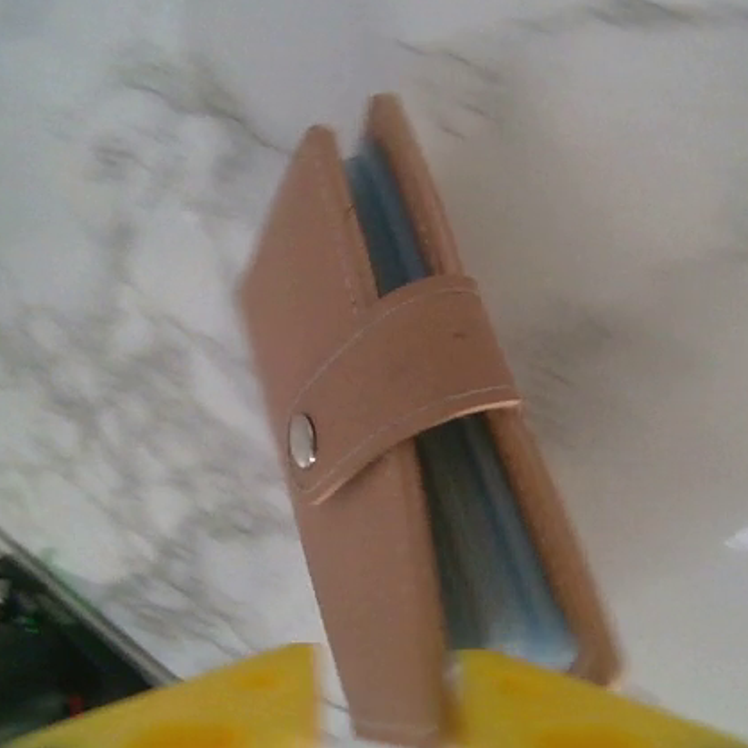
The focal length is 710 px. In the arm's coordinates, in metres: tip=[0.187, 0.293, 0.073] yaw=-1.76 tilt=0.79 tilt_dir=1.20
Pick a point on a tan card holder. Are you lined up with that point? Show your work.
Tan card holder: at (371, 494)
Where the gripper would land if it went straight down: (425, 658)
Offset right in the image ≈ -0.017 m
Offset up in the image ≈ 0.018 m
Image right, in the arm's axes = (cos(yaw), sin(yaw)) = (cos(-1.76), sin(-1.76)) = (-0.188, -0.982)
Image up, in the arm's axes = (-sin(yaw), cos(yaw)) = (0.982, -0.188)
Move = offset right * image right + offset up * image up = -0.017 * (-0.188, -0.982) + 0.018 * (0.982, -0.188) = (0.021, 0.013) m
Target = tip + move = (0.187, 0.293) + (0.021, 0.013) = (0.208, 0.306) m
Length of the move = sqrt(0.021^2 + 0.013^2) = 0.025 m
Lined up (within 0.02 m)? 0.025 >= 0.02, so no
